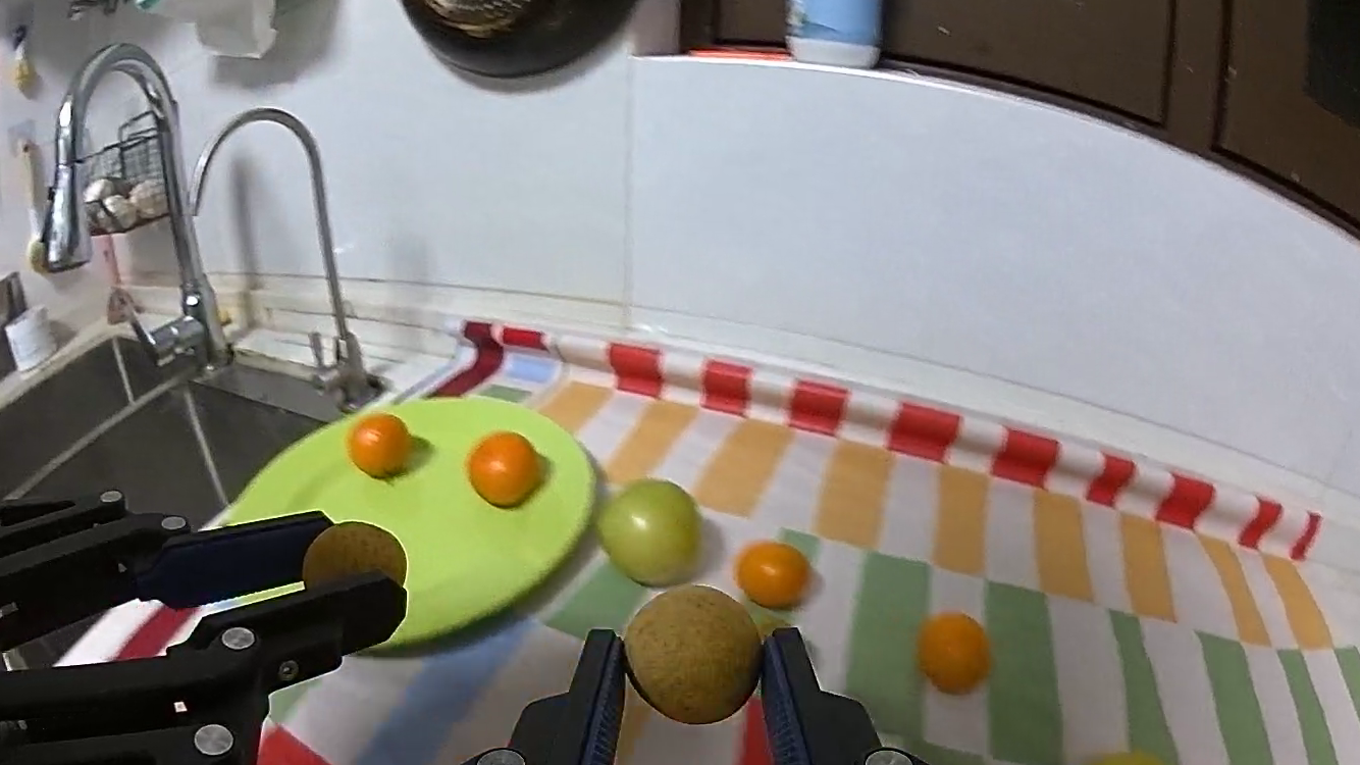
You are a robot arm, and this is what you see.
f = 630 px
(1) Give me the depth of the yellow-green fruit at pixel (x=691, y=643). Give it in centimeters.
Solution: About 11.3cm from the camera.
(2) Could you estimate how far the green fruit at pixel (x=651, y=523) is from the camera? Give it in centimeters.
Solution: It's about 28.6cm away.
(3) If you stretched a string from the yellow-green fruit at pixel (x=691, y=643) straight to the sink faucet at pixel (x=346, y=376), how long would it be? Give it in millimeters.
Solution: Just about 460mm.
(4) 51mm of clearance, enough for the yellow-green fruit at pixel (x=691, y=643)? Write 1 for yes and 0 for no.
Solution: 1
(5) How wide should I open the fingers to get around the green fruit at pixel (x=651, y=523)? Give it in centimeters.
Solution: 4.8cm
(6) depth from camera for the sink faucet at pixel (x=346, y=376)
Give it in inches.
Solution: Looks like 18.0in.
